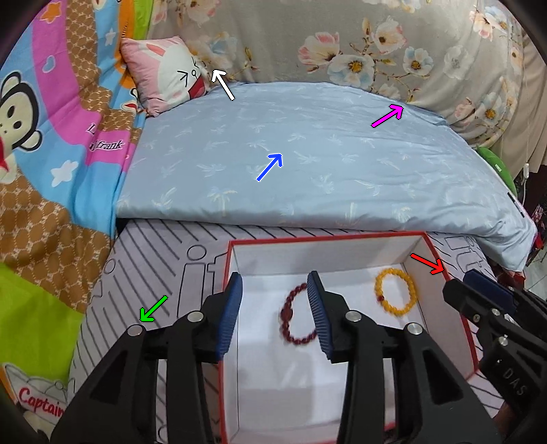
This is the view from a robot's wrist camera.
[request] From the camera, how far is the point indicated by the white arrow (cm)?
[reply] 75.7 cm.
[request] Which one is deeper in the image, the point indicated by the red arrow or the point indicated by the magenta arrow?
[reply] The point indicated by the magenta arrow is further away.
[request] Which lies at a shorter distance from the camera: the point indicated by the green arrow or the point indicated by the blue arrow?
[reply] The nearer one is the point indicated by the green arrow.
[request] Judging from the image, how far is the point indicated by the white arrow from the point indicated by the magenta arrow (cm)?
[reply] roughly 86.6 cm
